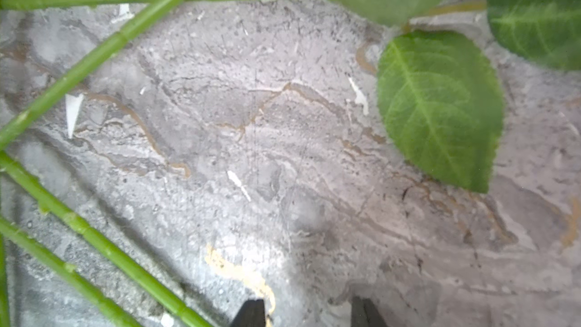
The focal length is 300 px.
1. In which horizontal direction in the image must the smooth stem @ (124,321) be moved to line up with the gripper?
Right
2. Sideways direction to move the gripper away from the long green stem @ (52,205)?
Right
3. Looking at the frame, which way is the long green stem @ (52,205) from the smooth stem @ (124,321), up or down?
Up
